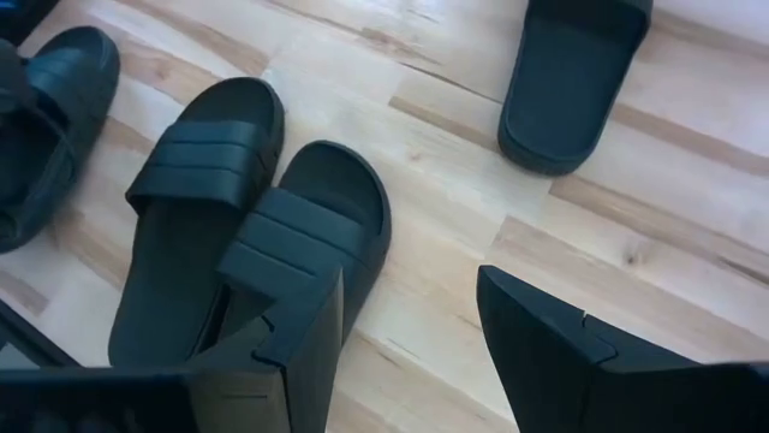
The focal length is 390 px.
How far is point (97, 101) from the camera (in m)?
0.378
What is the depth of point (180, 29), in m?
0.416
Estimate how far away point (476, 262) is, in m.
0.303
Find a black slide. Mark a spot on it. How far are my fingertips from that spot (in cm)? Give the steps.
Where the fingertips would meet: pixel (419, 282), depth: about 10.9 cm
Black slide: pixel (583, 35), depth: about 31.3 cm
Ahead = object depth - fingertip depth = 31.3 - 10.9 = 20.4 cm
Right of the fingertips: about 15.3 cm
Down from the fingertips: about -16.5 cm
Straight-line distance = sqrt(ahead^2 + right^2 + down^2) = sqrt(20.4^2 + 15.3^2 + (-16.5)^2) = 30.4 cm
